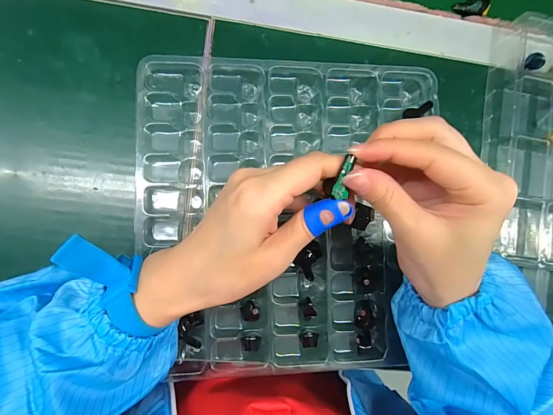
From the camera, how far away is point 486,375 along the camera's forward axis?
18.6 cm

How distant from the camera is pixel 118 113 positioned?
27.0cm

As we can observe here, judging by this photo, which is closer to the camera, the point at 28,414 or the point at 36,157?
the point at 28,414

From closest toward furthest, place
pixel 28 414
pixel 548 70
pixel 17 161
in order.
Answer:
pixel 28 414, pixel 17 161, pixel 548 70

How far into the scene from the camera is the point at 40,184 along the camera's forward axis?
0.847 ft

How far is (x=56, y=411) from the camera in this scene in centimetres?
16.8

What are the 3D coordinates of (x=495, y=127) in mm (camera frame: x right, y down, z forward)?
(215, -78, 307)

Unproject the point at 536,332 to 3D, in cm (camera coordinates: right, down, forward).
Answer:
(16.3, 7.9, 19.7)

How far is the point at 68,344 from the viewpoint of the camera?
18.3 cm

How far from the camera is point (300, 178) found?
0.544 ft

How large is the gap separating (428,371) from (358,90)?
23.9 cm

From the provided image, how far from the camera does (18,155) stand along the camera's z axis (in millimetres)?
256

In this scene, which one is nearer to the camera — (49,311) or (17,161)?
(49,311)

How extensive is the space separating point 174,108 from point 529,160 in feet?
1.127

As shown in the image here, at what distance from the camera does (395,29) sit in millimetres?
303

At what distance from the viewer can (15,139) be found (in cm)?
25.7

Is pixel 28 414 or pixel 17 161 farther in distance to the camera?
pixel 17 161

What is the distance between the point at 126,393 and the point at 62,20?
29.9 cm

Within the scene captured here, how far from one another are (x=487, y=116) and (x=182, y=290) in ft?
1.056

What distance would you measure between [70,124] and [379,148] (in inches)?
9.89

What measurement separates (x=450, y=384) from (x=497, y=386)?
0.124ft

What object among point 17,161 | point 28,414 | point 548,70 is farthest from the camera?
point 548,70

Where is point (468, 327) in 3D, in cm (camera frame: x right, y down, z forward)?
(11.8, 7.4, 19.3)
